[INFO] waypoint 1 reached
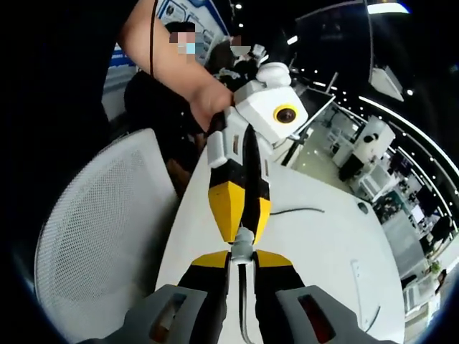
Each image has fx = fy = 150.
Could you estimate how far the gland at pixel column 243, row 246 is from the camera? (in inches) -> Approximately 4.3 in
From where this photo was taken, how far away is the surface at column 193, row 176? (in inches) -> Approximately 16.6 in
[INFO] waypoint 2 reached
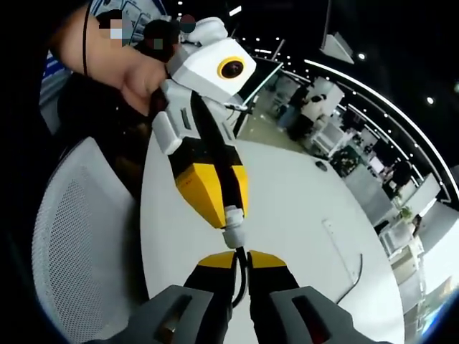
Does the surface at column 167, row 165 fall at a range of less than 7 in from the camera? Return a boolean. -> False
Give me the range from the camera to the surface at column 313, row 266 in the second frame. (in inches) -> Approximately 13.2 in
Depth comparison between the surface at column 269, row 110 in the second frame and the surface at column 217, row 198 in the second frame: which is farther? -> The surface at column 269, row 110 in the second frame
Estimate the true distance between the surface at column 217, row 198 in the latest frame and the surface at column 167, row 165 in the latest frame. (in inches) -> Approximately 13.6 in
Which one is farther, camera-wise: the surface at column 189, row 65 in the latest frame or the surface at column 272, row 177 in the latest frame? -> The surface at column 272, row 177 in the latest frame
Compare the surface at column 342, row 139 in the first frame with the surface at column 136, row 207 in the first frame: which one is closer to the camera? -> The surface at column 136, row 207 in the first frame
